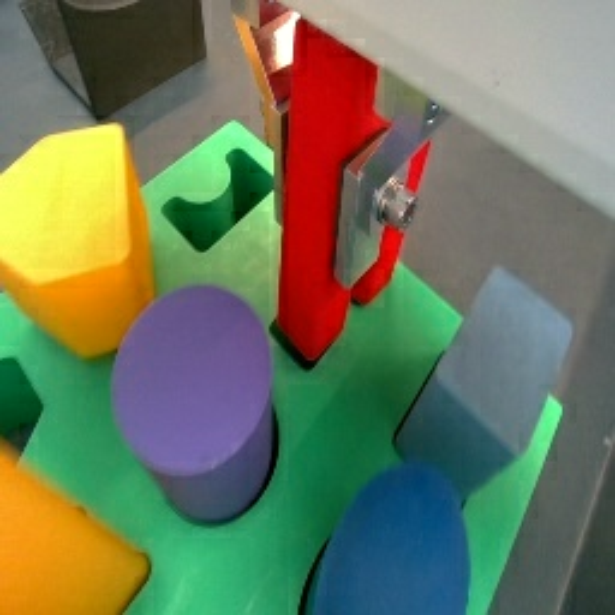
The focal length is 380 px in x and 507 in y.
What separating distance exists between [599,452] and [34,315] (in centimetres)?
29.9

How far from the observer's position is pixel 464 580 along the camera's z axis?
9.8 centimetres

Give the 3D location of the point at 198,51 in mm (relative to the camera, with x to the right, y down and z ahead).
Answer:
(-100, -191, 367)

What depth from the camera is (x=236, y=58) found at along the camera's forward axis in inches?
14.82

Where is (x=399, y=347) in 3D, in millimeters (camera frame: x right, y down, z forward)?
(49, 14, 186)

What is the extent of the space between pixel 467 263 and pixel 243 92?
0.231 m

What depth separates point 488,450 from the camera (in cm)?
12.0

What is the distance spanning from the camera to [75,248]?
0.136 meters

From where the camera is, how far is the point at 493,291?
0.460 feet

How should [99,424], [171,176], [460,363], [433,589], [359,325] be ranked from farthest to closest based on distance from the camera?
[171,176] > [359,325] > [99,424] > [460,363] > [433,589]

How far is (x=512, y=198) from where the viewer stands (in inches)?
12.33

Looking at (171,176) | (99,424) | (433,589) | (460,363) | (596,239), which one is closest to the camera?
(433,589)

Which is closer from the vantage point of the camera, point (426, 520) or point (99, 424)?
point (426, 520)

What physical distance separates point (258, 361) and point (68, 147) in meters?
0.113

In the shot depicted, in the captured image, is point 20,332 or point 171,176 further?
point 171,176

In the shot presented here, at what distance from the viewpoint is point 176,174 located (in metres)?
0.229

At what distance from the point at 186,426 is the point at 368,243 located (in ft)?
0.246

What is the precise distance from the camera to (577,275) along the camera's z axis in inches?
11.03

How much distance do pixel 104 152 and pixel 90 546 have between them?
0.118m

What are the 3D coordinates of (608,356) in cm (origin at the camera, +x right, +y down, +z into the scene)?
(20.7, 2.3, 25.0)

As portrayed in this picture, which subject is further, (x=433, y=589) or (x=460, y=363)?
(x=460, y=363)

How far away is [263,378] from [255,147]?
0.517ft

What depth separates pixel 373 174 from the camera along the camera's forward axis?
0.368 feet
